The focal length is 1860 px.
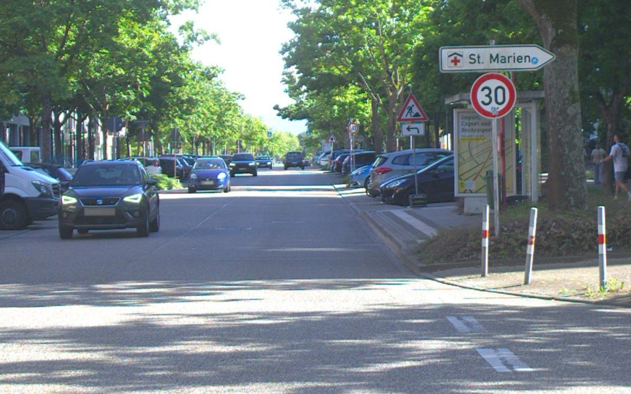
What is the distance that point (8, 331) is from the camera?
15932 mm

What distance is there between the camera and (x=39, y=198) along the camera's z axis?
138 ft

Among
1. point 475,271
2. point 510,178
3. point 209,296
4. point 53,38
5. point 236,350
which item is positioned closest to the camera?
point 236,350

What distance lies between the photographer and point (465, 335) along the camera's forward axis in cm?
1512

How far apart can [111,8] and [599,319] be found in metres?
50.6

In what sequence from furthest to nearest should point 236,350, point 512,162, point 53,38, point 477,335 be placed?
point 53,38
point 512,162
point 477,335
point 236,350

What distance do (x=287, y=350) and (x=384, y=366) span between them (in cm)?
143

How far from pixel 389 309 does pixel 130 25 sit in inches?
2044

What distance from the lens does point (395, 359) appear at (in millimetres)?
13306

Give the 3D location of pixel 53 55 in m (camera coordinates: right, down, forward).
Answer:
(-9.87, -5.30, 69.81)

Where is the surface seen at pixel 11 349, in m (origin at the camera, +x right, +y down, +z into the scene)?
(-2.36, 1.18, 14.42)

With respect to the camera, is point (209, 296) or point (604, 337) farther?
point (209, 296)

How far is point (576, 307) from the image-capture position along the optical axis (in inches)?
716

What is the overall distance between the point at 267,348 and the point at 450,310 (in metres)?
3.83

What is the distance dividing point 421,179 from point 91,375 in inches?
1434

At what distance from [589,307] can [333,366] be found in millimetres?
5840

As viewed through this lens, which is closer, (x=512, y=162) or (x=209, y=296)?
(x=209, y=296)

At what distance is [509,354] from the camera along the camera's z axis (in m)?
13.6

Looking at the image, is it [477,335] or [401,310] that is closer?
[477,335]

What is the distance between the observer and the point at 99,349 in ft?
47.0

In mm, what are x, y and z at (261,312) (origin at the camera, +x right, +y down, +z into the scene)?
(-510, 1089, 17648)

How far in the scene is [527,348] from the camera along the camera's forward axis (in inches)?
552

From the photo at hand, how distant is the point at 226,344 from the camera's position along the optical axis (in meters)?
14.6
